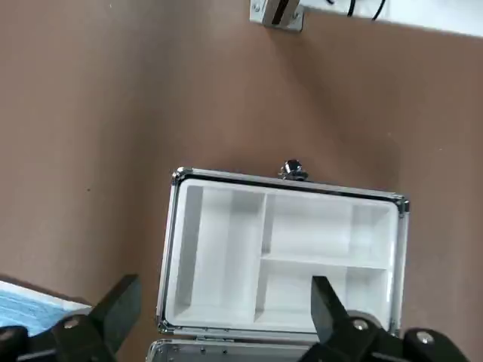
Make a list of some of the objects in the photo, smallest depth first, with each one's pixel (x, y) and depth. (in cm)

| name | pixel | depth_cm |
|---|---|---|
| silver metal case | [261, 339] | 28.8 |
| blue face mask | [38, 312] | 35.9 |

